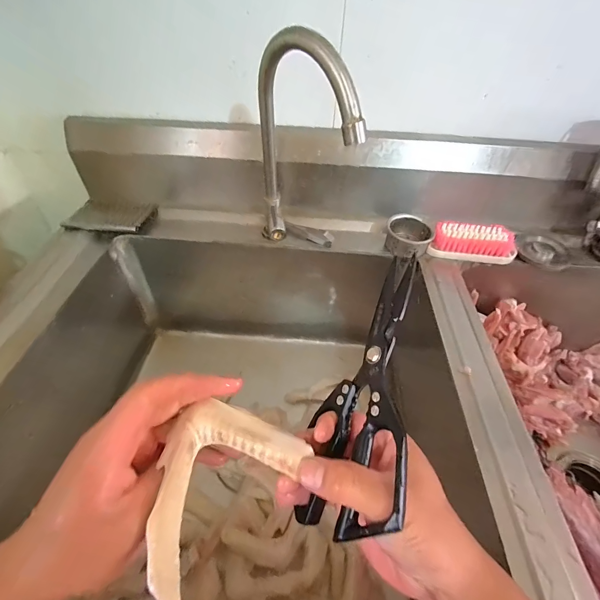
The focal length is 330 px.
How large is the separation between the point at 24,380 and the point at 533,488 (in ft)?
1.802

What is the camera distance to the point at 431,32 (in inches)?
18.14

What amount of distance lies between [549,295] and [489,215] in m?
0.189

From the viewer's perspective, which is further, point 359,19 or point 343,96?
point 359,19

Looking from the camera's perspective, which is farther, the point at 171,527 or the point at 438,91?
the point at 438,91

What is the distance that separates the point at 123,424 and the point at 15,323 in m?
0.327

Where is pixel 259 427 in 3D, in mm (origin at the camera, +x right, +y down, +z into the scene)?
(-29, 91, 236)

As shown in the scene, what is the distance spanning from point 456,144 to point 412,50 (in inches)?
5.91

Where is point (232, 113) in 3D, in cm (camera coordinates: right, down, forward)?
(-10.9, -30.2, 53.8)

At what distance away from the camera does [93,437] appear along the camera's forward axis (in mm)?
207

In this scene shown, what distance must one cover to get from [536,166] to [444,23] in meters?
0.246

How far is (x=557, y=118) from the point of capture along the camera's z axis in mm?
499

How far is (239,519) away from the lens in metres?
0.465

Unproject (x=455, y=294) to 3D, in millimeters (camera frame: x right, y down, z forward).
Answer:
(228, -8, 484)

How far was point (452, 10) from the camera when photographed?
0.449 m

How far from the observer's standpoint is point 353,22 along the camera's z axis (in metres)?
0.439

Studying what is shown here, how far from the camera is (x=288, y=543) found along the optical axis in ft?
1.455

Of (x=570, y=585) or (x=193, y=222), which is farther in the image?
(x=193, y=222)

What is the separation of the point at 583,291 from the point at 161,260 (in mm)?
757

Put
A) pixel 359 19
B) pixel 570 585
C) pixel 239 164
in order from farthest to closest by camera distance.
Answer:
pixel 239 164 → pixel 359 19 → pixel 570 585

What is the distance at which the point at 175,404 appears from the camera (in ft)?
0.793

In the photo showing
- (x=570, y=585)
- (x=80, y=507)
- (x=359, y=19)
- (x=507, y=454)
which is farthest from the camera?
(x=359, y=19)

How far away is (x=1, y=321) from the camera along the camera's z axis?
1.343ft
